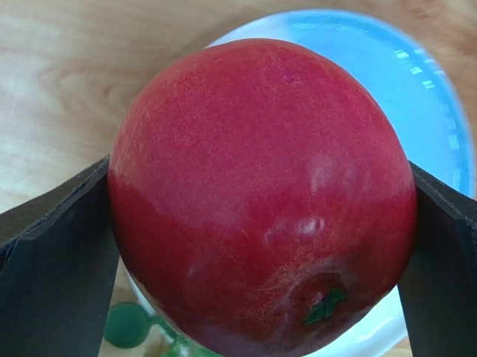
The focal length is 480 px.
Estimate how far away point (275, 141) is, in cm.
9.6
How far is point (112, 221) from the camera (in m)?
0.116
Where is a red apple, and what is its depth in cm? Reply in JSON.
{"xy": [261, 197], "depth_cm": 9.2}
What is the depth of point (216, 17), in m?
0.247
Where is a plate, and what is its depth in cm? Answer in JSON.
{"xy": [422, 83], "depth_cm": 28.0}
